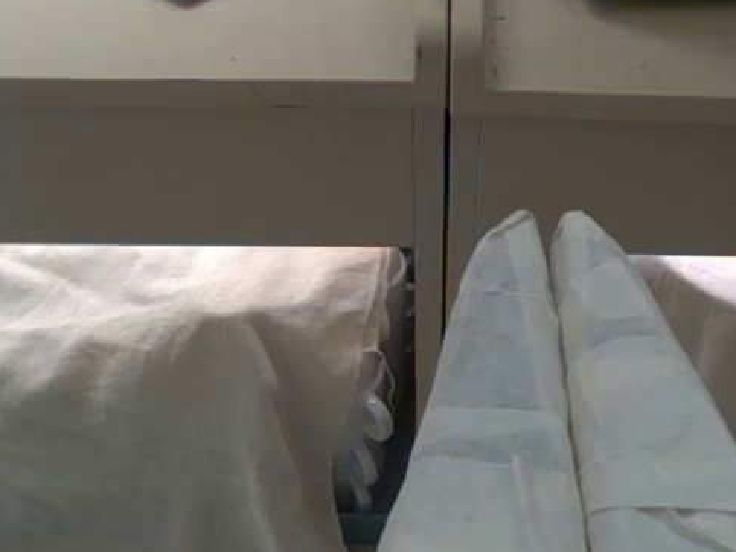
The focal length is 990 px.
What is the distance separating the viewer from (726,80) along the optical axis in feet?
1.545

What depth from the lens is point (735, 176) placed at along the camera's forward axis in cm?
48.8

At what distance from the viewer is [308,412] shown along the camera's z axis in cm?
78.6

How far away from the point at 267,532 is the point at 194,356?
0.150 meters

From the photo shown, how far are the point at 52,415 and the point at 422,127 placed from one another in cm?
43.8

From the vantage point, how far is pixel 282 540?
78.9cm

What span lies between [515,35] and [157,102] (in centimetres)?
17.8

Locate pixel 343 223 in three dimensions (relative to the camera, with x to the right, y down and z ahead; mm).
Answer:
(-11, -27, 532)

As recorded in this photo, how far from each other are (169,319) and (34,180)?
0.879 feet

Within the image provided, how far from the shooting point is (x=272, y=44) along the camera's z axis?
1.629 feet

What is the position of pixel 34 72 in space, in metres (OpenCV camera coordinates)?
(-0.152, -0.093, 0.481)

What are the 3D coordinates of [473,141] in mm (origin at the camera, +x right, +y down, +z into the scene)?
(53, -65, 493)

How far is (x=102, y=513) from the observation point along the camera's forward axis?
2.658 feet

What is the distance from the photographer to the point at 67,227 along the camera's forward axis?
21.22 inches

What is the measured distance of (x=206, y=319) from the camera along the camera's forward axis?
0.762 m

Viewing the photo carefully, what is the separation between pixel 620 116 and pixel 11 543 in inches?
24.18

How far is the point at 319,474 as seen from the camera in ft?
2.636
